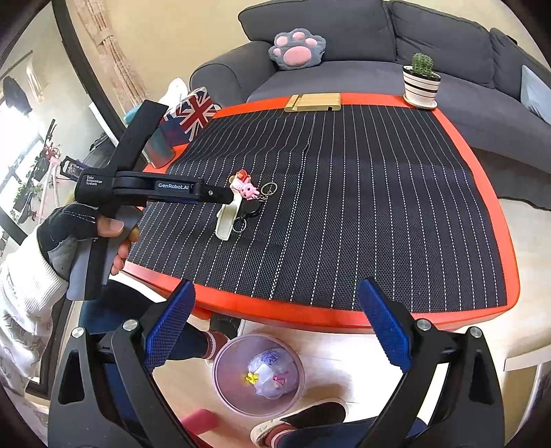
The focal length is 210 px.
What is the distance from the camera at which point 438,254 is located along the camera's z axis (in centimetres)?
18.0

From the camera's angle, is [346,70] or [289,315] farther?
[346,70]

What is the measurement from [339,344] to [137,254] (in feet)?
1.890

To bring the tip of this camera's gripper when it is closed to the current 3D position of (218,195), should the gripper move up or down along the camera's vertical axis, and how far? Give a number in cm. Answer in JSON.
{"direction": "up", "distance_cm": 6.7}

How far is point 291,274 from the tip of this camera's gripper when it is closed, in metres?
0.089

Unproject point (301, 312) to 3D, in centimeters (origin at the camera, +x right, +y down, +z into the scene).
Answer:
(2.5, 8.4, 18.9)

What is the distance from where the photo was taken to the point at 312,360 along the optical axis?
20.89 inches

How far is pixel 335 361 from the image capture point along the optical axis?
20.15 inches

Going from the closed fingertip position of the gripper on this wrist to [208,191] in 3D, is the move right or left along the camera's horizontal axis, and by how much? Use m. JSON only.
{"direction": "left", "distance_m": 0.071}

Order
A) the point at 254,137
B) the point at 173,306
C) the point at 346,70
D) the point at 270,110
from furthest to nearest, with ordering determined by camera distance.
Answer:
the point at 346,70 → the point at 270,110 → the point at 254,137 → the point at 173,306

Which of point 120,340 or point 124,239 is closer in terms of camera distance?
point 120,340

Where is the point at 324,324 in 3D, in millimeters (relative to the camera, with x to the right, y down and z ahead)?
(46, 94, 178)

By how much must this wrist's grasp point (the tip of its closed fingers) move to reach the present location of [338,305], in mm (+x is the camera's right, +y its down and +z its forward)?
(58, 41, 55)

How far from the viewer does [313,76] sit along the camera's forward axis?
688mm

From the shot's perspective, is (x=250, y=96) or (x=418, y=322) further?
(x=250, y=96)

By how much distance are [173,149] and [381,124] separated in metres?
0.465

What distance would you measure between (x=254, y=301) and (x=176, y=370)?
688 mm

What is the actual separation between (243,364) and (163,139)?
62.7 cm

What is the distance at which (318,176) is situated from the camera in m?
0.290

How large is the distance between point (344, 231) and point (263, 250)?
9.5 cm

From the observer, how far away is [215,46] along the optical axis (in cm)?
86.8

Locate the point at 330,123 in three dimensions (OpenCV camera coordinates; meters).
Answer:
(0.106, -0.193, 0.371)

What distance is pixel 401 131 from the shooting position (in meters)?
0.313

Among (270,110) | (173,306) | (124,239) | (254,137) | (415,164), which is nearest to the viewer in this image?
(173,306)

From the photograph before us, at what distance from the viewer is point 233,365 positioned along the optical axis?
0.461 meters

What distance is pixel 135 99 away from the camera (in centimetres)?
99.7

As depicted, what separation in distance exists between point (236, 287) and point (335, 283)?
0.104m
